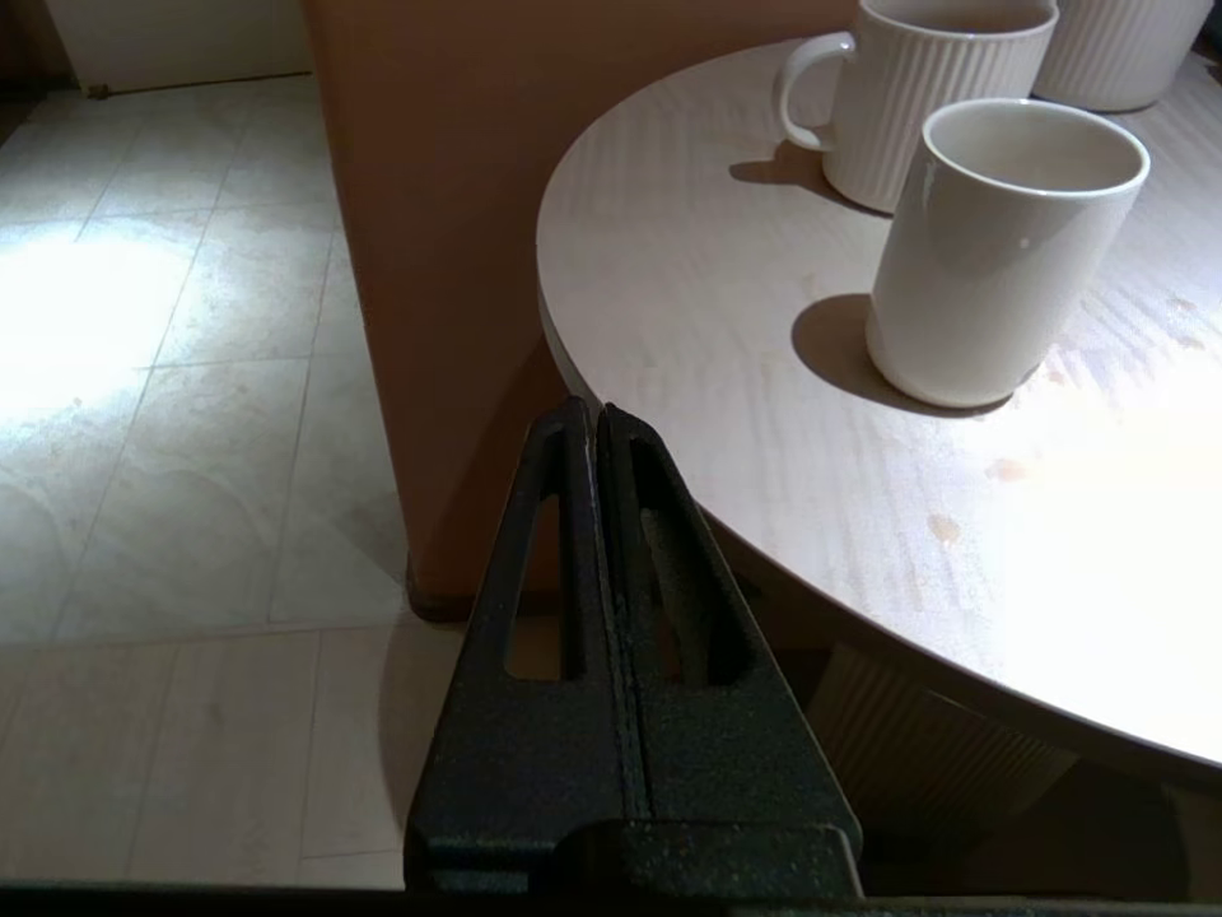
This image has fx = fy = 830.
Operator: The plain white cup at (978, 291) width?
A) 0.148 m
B) 0.274 m
C) 0.510 m
D) 0.080 m
Robot: D
Operator: Give me a length estimate for the plain white cup at (978, 291).
A) 0.202 m
B) 0.129 m
Robot: B
